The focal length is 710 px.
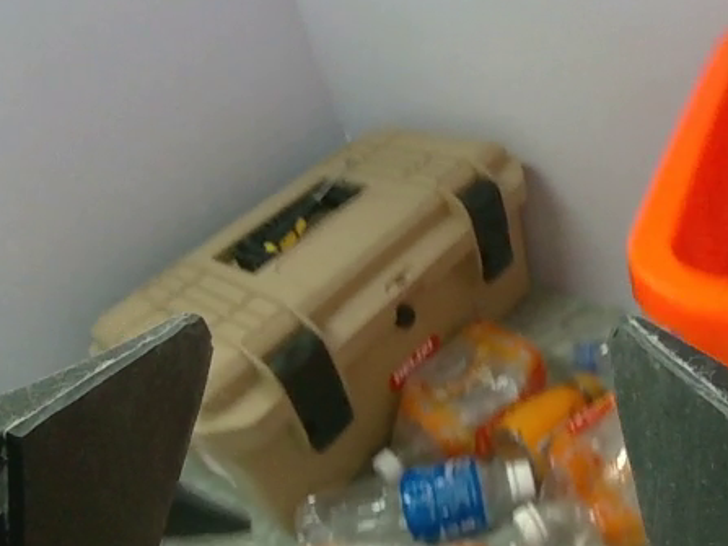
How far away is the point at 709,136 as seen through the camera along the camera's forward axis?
0.34 m

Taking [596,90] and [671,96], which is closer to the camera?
[671,96]

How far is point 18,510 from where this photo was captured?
8.8 centimetres

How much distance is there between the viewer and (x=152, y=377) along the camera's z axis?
0.412 ft

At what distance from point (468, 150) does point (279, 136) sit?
0.961 ft

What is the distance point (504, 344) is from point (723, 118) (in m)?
0.39

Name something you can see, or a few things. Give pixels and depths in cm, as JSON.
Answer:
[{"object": "tan toolbox", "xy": [352, 263], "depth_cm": 65.8}]

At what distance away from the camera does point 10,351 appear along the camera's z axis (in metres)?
0.77

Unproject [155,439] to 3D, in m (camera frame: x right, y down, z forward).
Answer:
(-0.035, 0.028, 0.127)

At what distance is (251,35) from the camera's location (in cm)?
87.7

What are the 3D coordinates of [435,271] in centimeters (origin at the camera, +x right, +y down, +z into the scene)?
(7.1, -0.2, 68.7)

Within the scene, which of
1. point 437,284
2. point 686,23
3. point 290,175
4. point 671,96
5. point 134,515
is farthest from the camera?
point 290,175

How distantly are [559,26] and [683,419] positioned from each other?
628 millimetres

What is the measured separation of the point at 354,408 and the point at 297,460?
75 mm

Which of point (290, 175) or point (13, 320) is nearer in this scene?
point (13, 320)

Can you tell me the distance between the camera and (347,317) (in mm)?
640

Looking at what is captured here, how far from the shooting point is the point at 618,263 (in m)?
0.77

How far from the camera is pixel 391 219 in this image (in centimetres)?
69.2
